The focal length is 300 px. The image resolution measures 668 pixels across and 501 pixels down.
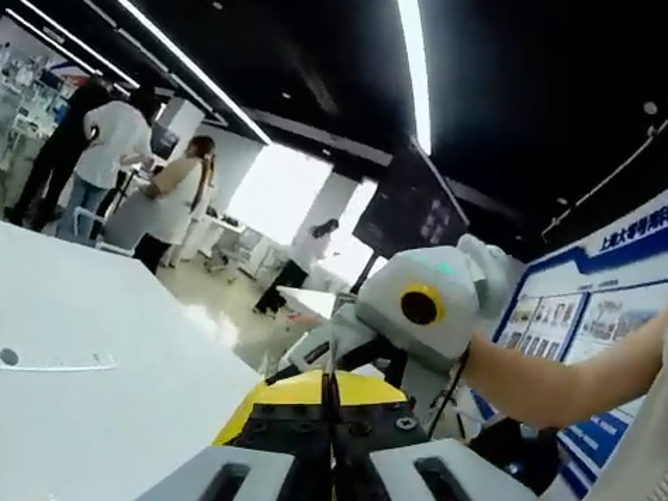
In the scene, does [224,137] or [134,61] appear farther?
[224,137]

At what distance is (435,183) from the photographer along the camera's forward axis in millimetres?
968

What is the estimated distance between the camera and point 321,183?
212.13 inches

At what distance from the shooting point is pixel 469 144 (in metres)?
2.77

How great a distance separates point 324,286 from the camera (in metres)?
4.91

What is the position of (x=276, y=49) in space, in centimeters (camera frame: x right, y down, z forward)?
(-61.5, -215.2, 264.5)

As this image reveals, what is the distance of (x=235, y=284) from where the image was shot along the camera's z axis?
4.67 m

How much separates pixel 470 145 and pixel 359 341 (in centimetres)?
316.0

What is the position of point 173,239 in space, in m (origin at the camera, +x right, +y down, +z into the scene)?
(-1.168, -0.064, 1.952)

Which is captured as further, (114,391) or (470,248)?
(114,391)

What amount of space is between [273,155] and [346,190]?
1695 mm

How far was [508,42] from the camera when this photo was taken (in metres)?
1.32

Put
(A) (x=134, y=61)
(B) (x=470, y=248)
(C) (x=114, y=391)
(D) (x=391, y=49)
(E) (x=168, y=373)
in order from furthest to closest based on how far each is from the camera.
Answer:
1. (A) (x=134, y=61)
2. (D) (x=391, y=49)
3. (E) (x=168, y=373)
4. (C) (x=114, y=391)
5. (B) (x=470, y=248)

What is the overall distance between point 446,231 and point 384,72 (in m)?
2.05

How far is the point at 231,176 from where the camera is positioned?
5719 mm

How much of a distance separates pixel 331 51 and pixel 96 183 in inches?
94.59

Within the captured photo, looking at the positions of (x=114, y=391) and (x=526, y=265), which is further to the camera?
(x=526, y=265)

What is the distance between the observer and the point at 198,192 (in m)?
2.00

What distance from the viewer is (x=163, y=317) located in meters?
0.83

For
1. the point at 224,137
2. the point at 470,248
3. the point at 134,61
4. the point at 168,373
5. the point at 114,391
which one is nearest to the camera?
the point at 470,248

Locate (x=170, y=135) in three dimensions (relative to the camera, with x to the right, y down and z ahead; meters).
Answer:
(-2.056, -1.419, 3.145)

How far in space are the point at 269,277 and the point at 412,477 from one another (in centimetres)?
506.6

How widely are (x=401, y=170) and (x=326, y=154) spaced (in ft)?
14.81
